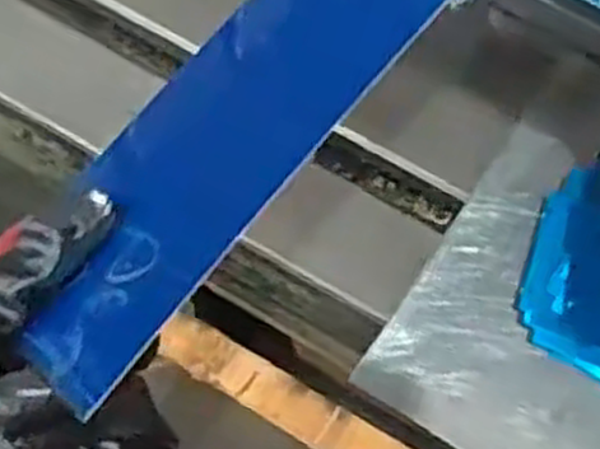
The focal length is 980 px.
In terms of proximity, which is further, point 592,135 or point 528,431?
point 592,135

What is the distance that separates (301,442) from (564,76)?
81.4cm

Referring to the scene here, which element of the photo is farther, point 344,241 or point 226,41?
point 344,241

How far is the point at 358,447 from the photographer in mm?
1299

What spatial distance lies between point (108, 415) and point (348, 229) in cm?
26.6

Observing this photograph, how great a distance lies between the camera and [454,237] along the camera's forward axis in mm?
573

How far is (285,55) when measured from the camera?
0.418 metres

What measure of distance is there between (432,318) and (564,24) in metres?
0.204

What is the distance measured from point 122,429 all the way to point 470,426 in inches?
10.32

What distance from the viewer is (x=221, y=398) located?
51.42 inches

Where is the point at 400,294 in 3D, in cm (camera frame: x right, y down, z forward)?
(5.9, 4.1, 56.5)

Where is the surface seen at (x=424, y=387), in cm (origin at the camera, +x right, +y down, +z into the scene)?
(7.0, 9.1, 54.3)

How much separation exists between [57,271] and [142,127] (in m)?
0.089

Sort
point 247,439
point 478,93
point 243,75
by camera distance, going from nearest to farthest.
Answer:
point 243,75
point 478,93
point 247,439

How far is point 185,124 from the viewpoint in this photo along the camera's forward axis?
0.402 meters

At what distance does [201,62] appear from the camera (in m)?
0.410

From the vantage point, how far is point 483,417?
54.0 centimetres

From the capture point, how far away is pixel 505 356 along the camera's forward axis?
1.810 ft

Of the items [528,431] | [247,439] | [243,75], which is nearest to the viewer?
[243,75]

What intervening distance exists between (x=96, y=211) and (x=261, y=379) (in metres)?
1.007

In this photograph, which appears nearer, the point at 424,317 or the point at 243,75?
the point at 243,75

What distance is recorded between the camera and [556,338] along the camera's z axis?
55.1cm

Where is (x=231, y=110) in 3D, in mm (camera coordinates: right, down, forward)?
(-28, -48, 408)
